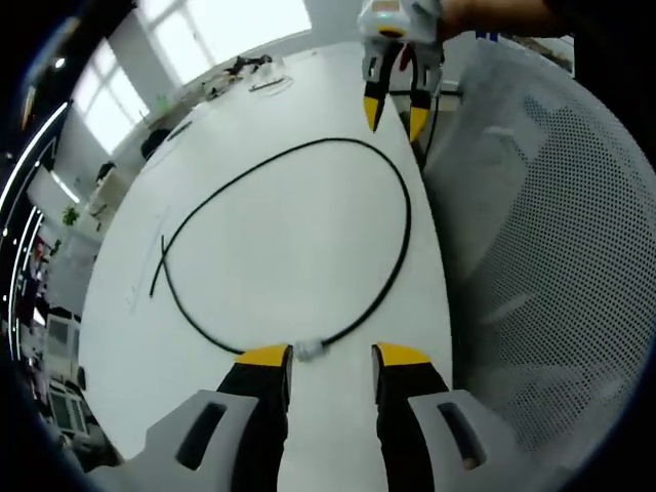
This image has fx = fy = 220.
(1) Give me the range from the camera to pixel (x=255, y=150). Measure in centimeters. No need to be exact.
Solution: Somewhere near 43 centimeters.
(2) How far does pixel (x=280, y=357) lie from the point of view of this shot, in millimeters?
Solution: 90 millimeters or so.
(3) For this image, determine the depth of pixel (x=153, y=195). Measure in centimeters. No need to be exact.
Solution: Depth: 52 centimeters.
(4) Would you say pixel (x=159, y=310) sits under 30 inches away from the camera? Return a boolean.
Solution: true
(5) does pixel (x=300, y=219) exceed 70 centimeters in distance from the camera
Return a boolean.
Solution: false
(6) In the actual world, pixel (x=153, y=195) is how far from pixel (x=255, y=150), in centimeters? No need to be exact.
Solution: Looks like 42 centimeters.
